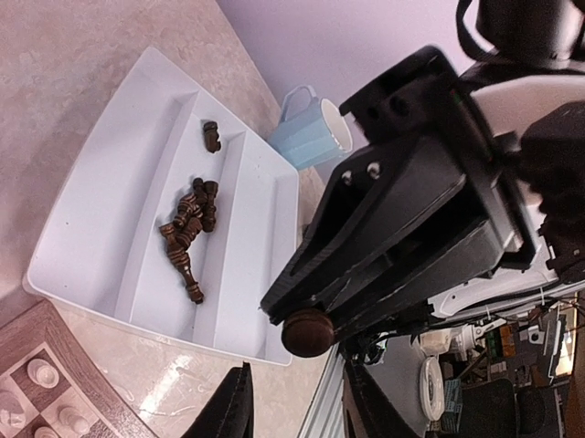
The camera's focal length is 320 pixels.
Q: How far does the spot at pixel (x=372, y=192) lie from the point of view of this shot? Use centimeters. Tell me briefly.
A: The spot at pixel (x=372, y=192) appears at a camera distance of 9.8 centimetres.
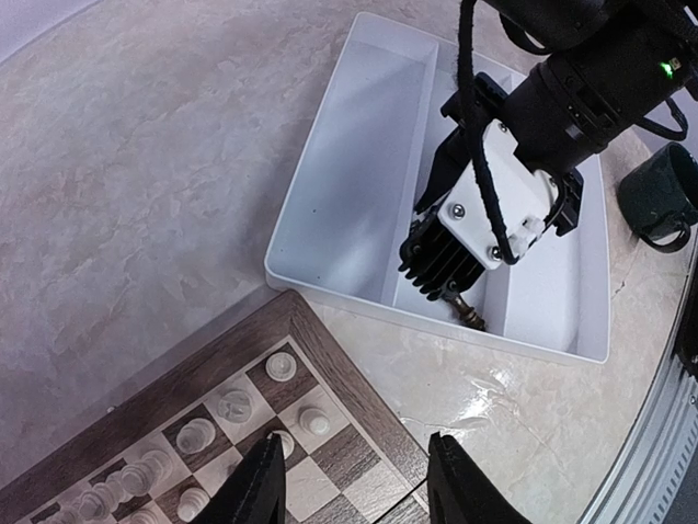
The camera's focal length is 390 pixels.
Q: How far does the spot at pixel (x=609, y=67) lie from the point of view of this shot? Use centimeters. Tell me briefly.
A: The spot at pixel (x=609, y=67) appears at a camera distance of 13.8 centimetres.
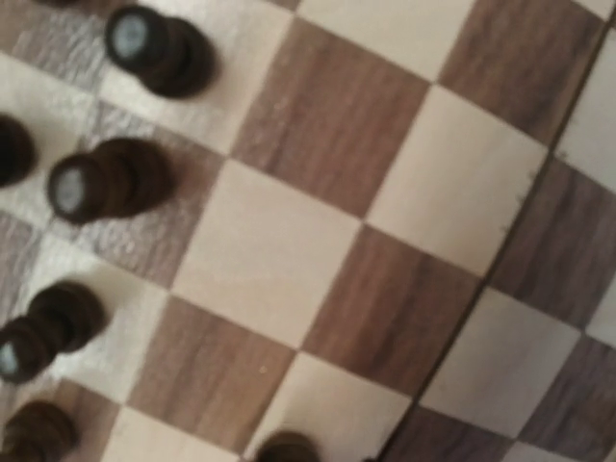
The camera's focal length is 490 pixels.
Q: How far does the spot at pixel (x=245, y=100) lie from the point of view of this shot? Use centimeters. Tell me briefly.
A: The spot at pixel (x=245, y=100) appears at a camera distance of 9.3 centimetres.
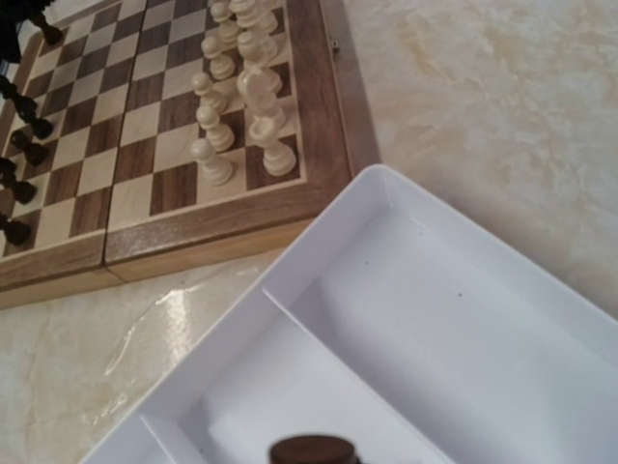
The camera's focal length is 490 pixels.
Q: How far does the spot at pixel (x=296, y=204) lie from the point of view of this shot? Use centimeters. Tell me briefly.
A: The spot at pixel (x=296, y=204) appears at a camera distance of 24.6 centimetres.
